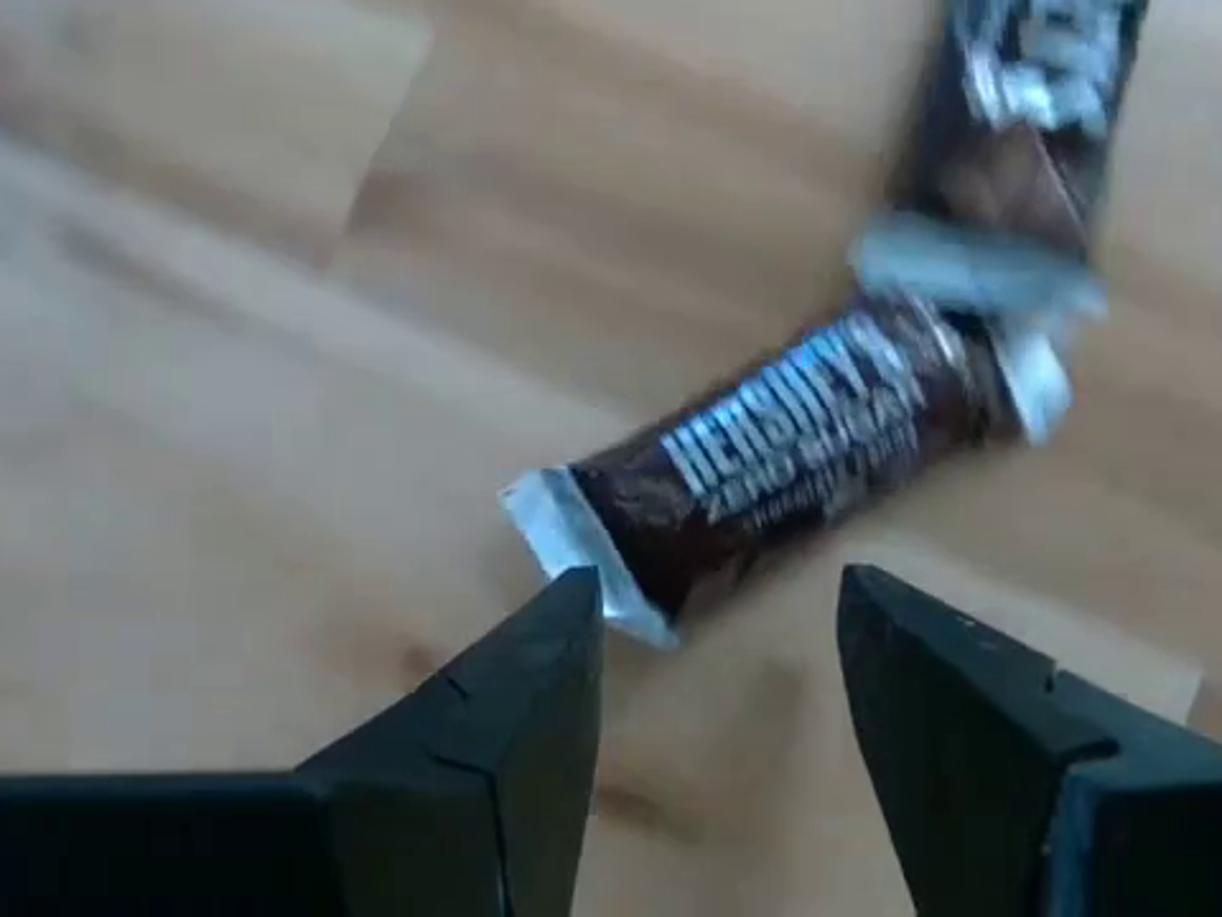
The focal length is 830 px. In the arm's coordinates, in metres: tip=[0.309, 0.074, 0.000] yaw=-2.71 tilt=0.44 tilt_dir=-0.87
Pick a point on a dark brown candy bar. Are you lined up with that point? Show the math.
Dark brown candy bar: pixel (805, 459)
Going straight down, the gripper lands at: (738, 596)
Offset right in the picture: about 0.010 m
Offset up in the picture: about 0.019 m
Picture right, in the arm's axes = (cos(yaw), sin(yaw)) = (cos(-2.71), sin(-2.71)) = (-0.908, -0.418)
Picture up, in the arm's axes = (-sin(yaw), cos(yaw)) = (0.418, -0.908)
Move = offset right * picture right + offset up * picture up = 0.010 * (-0.908, -0.418) + 0.019 * (0.418, -0.908) = (-0.001, -0.021) m
Goal = tip + move = (0.309, 0.074) + (-0.001, -0.021) = (0.308, 0.053) m
Length of the move = sqrt((-0.001)^2 + (-0.021)^2) = 0.021 m
Lined up (within 0.02 m)? 0.021 >= 0.02, so no
